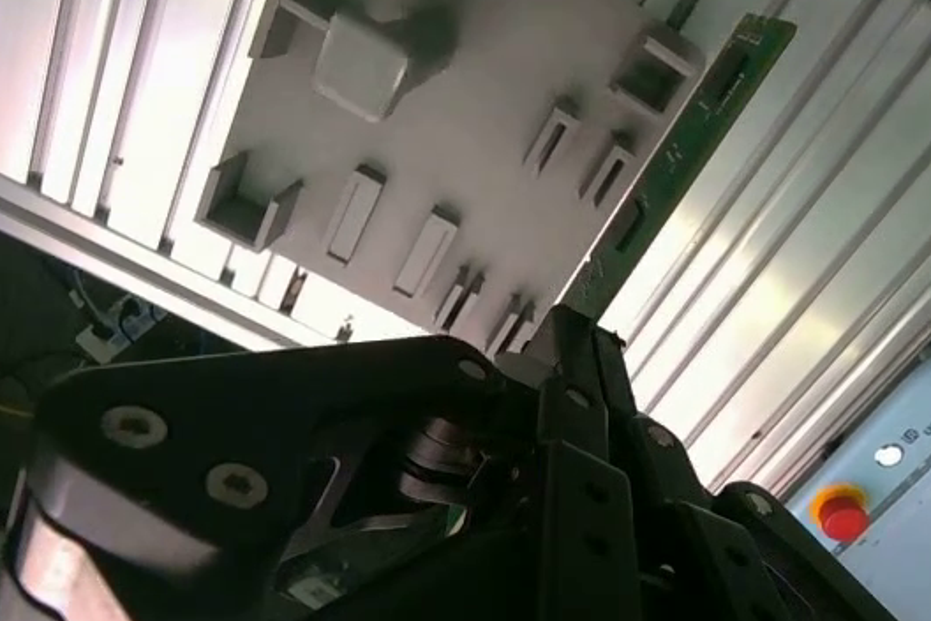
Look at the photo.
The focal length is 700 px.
Edge to edge, how wide is the red button? (Unit: cm) A rough figure will do.

3cm.

